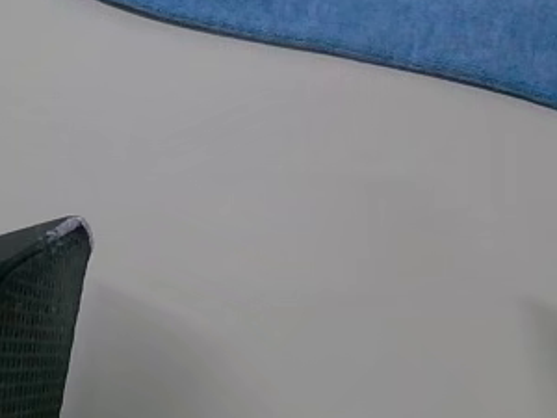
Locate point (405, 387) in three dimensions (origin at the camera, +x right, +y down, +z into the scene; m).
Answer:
(0.019, 0.026, 0.108)

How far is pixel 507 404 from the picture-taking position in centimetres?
10.5

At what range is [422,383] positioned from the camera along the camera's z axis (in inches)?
4.26

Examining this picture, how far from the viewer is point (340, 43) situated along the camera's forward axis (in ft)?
0.548

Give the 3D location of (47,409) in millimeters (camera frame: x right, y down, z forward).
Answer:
(-26, 23, 83)

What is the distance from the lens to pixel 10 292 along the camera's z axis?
7.4cm

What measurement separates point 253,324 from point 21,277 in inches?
1.74

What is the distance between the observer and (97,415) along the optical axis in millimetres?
99

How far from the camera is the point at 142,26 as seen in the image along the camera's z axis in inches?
6.71

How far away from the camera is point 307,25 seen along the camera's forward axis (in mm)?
170

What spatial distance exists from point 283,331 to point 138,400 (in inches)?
0.94

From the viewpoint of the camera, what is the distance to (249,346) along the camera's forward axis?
0.110 metres

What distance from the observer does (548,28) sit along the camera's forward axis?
169 mm

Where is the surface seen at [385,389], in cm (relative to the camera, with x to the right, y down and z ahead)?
(1.6, 2.6, 10.7)
